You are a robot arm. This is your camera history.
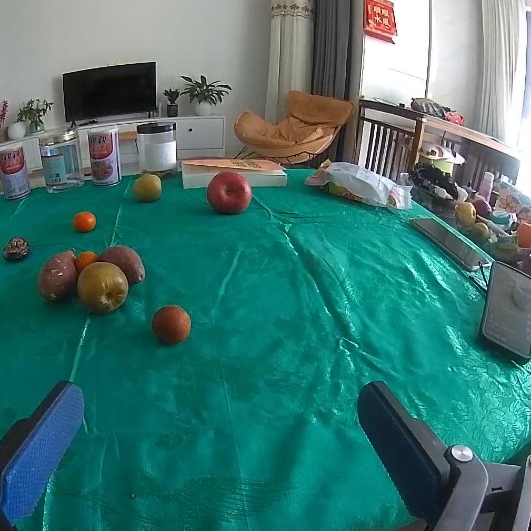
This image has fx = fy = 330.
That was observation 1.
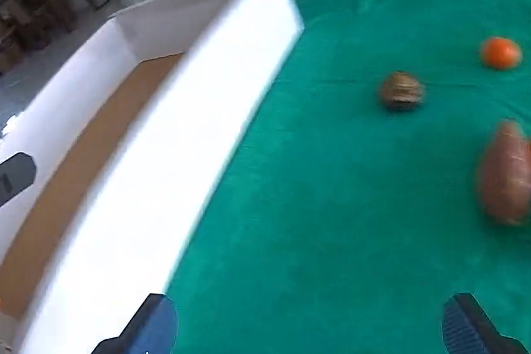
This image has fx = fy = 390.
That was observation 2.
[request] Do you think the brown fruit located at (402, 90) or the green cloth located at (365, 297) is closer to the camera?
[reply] The green cloth.
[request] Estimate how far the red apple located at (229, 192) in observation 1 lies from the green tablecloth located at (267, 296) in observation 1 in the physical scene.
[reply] 8.4 in.
